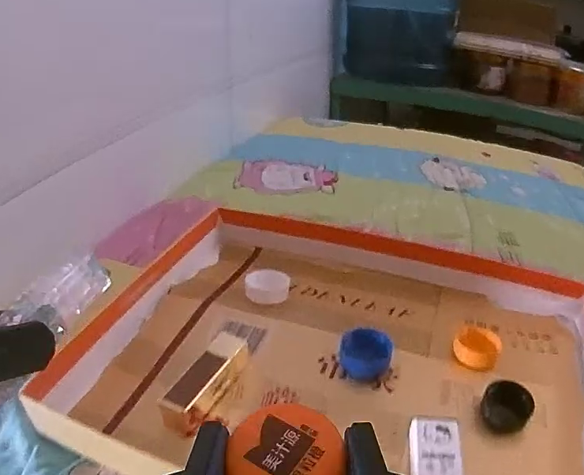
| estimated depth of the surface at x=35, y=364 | 156mm |
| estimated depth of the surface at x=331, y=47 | 1045mm |
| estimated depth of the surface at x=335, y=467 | 103mm |
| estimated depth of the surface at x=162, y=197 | 517mm |
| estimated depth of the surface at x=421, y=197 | 503mm |
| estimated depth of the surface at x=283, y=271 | 370mm |
